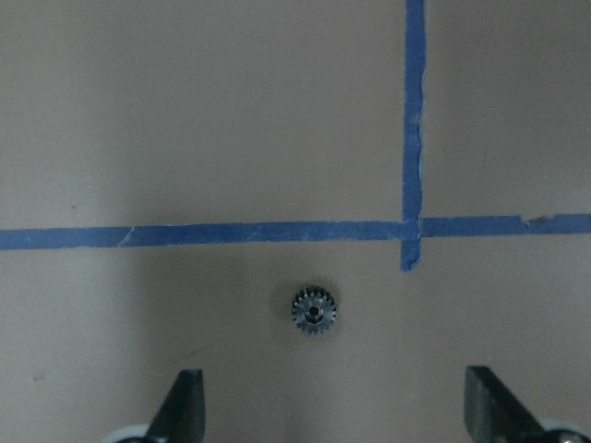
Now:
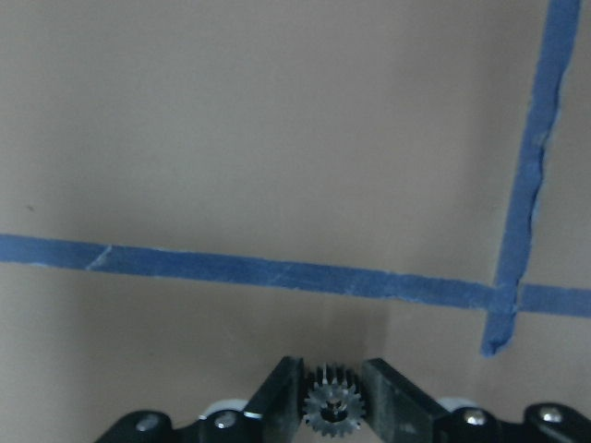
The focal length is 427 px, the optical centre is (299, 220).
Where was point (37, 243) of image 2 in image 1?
[80, 232]
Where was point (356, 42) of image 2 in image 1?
[286, 70]
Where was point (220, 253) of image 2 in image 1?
[211, 222]
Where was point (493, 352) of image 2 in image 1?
[409, 268]
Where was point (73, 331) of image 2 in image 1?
[112, 294]
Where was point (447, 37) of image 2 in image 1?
[344, 60]
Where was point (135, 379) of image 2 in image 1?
[160, 323]
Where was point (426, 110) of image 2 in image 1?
[338, 108]
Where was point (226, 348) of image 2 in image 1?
[224, 291]
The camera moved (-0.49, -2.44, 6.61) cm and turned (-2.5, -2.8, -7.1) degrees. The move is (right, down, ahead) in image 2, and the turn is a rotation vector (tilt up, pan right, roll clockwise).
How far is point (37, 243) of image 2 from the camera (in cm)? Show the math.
Match in image 1: (80, 232)
Lens distortion: small
Corrected for the turn = (80, 232) rotated by (2.5, 2.8, 7.1) degrees = (107, 188)
Shift in x = 107 - 37 = 70 px
Pixels from centre = 107 - 299 = -192 px
Depth = (focal length * move right - pixels from centre * move ahead) / shift = (427 * (-0.49) - (-192) * 6.61) / 70 = (-209.23 - (-1269.12)) / 70 = 1059.89 / 70 = 15.1 cm
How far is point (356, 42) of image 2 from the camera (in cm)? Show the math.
Match in image 1: (286, 70)
Lens distortion: small
Corrected for the turn = (286, 70) rotated by (2.5, 2.8, 7.1) degrees = (327, 49)
Shift in x = 327 - 356 = -29 px
Pixels from centre = 327 - 299 = 28 px
Depth = (focal length * move right - pixels from centre * move ahead) / shift = (427 * (-0.49) - 28 * 6.61) / (-29) = (-209.23 - 185.08) / (-29) = -394.31 / (-29) = 13.6 cm
